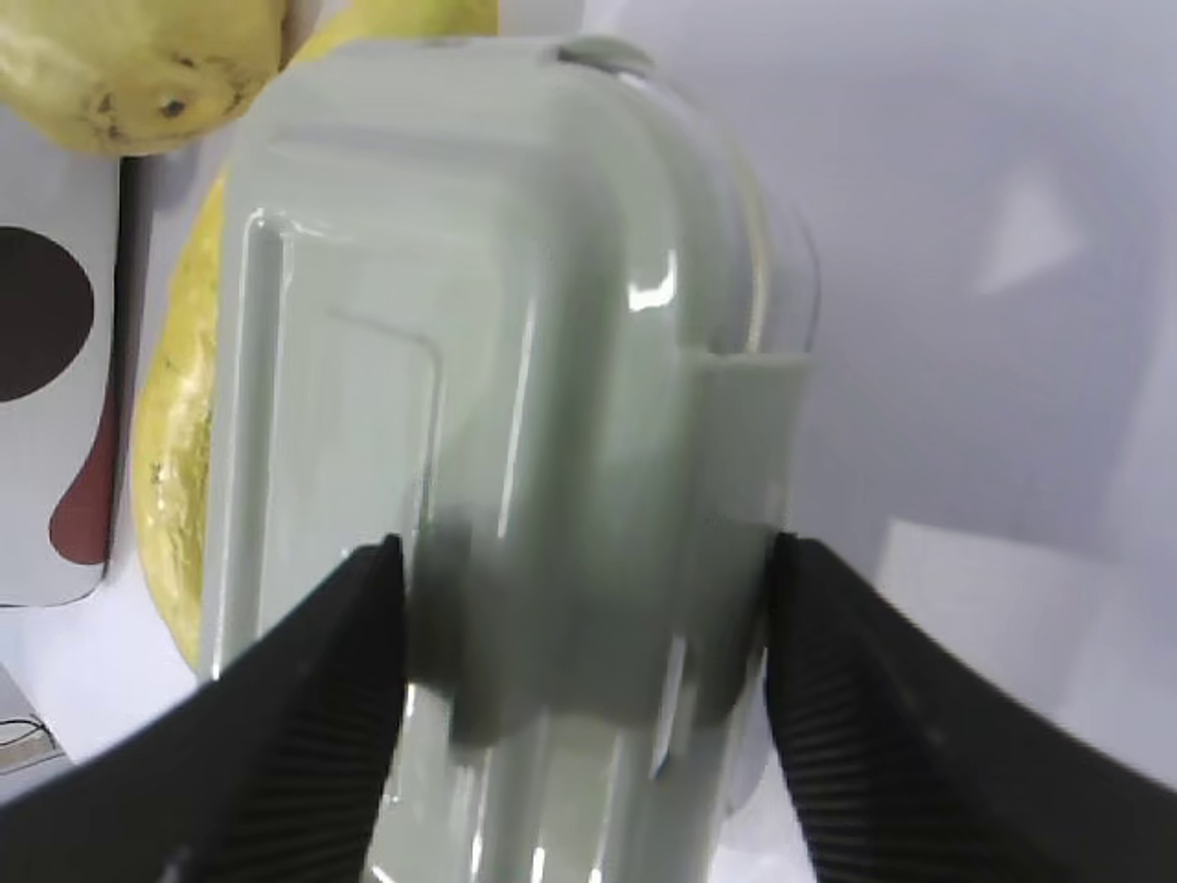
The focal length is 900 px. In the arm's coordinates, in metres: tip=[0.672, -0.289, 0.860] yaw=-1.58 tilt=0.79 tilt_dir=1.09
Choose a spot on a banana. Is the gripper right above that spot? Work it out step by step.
Banana: pixel (175, 479)
Going straight down, the gripper lands at: (584, 597)
Error right in the image ≈ -0.142 m
Error up in the image ≈ -0.001 m
Image right, in the arm's axes = (cos(yaw), sin(yaw)) = (cos(-1.58), sin(-1.58)) = (-0.009, -1.000)
Image up, in the arm's axes = (-sin(yaw), cos(yaw)) = (1.000, -0.009)
Move = error right × image right + error up × image up = -0.142 × (-0.009, -1.000) + (-0.001) × (1.000, -0.009) = (0.000, 0.142) m
Target = tip + move = (0.672, -0.289) + (0.000, 0.142) = (0.672, -0.147) m
Length of the move = √(0.000² + 0.142²) = 0.142 m
Lined up (within 0.02 m)? 0.142 ≥ 0.02, so no
